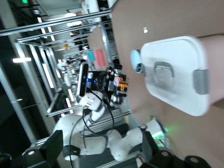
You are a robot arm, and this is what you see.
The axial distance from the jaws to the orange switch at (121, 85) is 26.3 centimetres.
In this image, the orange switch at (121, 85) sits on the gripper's right.
